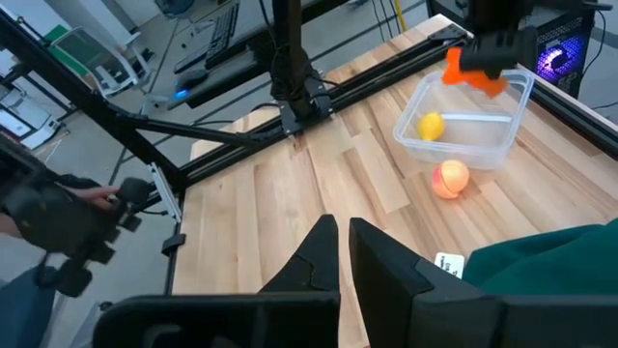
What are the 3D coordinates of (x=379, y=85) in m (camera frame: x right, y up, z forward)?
(0.166, 0.203, 0.702)

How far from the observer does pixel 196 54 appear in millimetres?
1172

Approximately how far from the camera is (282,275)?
6.5 cm

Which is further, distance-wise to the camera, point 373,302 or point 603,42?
point 603,42

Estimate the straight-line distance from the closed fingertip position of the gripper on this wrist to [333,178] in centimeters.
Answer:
49.2

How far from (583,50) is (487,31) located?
87.6 centimetres

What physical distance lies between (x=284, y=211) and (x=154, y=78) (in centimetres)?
365.6

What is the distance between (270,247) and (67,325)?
214.9 cm

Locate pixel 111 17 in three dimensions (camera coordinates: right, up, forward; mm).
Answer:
(-2614, 2119, 4152)

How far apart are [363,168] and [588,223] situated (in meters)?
0.322

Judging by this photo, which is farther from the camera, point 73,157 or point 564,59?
point 73,157

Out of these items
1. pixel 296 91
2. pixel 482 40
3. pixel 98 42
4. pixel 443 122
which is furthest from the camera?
pixel 98 42

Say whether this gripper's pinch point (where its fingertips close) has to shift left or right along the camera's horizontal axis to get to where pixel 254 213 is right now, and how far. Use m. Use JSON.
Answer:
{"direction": "left", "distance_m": 0.115}

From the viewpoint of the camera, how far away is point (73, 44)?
10.180ft

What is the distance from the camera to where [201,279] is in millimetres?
582

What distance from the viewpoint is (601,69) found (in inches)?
58.64

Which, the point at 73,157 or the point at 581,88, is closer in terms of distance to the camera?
the point at 581,88

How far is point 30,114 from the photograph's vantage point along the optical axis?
4606 millimetres

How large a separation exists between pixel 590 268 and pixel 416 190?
0.233m

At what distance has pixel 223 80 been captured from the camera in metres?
0.992

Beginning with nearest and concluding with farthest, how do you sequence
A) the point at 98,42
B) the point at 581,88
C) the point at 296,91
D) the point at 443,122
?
the point at 443,122, the point at 296,91, the point at 581,88, the point at 98,42

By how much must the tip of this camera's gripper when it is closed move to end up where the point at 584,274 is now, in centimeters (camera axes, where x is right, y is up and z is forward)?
(26.5, -7.8, 19.7)

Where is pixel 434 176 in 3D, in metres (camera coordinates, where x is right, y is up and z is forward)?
(0.191, -0.001, 0.465)

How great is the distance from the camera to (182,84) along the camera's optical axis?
1.052 metres

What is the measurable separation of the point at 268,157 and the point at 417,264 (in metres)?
0.670

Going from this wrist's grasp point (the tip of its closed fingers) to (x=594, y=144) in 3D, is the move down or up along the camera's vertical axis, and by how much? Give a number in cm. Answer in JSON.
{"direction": "up", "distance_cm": 6.2}

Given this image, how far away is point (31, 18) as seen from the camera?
3.899m
